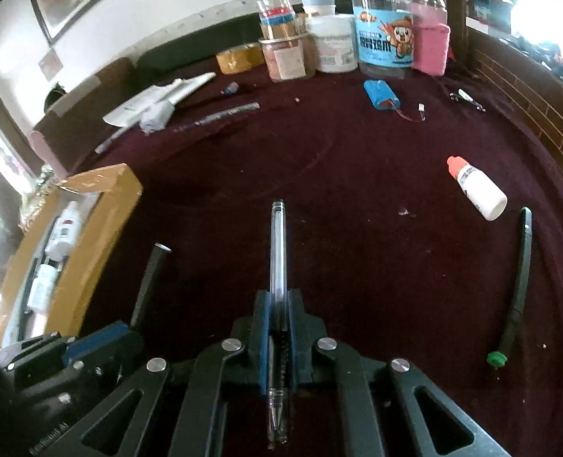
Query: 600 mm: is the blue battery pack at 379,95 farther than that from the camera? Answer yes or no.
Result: no
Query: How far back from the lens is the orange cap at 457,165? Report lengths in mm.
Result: 166 mm
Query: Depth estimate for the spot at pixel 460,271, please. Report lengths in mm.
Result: 131 mm
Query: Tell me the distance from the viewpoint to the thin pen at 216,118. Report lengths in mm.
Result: 310 mm
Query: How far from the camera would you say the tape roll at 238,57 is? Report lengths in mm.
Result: 420 mm
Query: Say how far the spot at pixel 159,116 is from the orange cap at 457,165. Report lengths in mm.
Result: 416 mm
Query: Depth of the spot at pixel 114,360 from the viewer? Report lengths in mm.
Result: 102 mm
